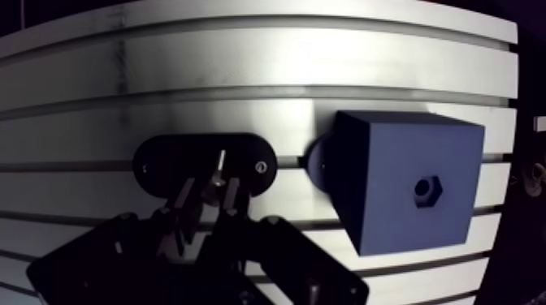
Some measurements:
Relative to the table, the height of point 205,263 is 12.7 centimetres.
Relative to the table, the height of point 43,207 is 0.0 centimetres.
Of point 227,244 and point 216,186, point 216,186 is lower.
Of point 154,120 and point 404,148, point 154,120 is lower.
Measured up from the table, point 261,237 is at 9.6 centimetres.
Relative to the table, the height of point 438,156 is 7.1 centimetres.
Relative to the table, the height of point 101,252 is 11.5 centimetres.
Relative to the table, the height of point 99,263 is 11.8 centimetres.
